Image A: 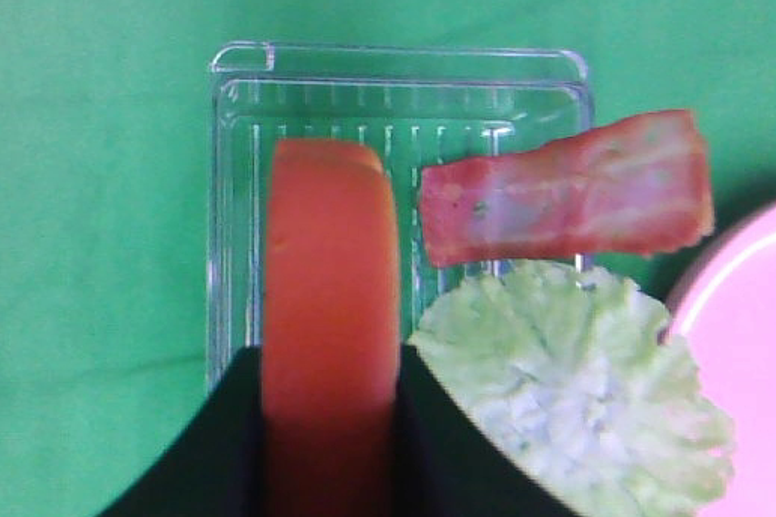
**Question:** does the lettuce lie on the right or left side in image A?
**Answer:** Right.

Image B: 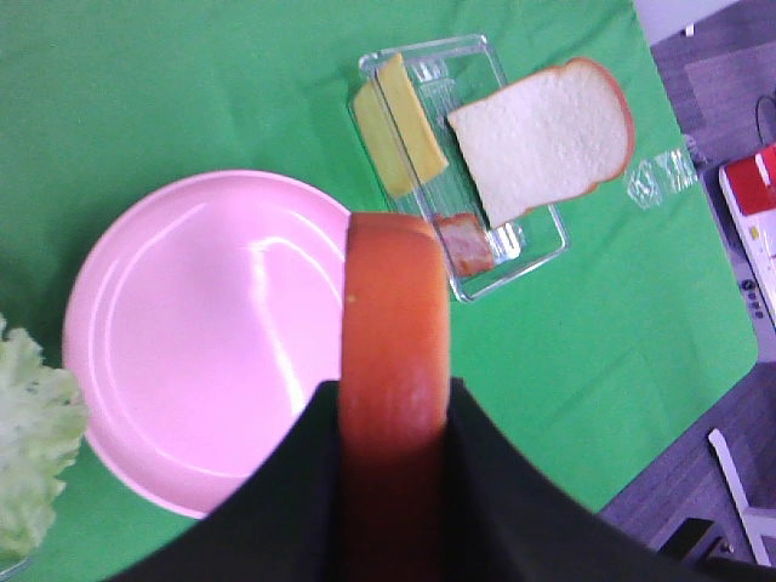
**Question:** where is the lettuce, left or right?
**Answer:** Left.

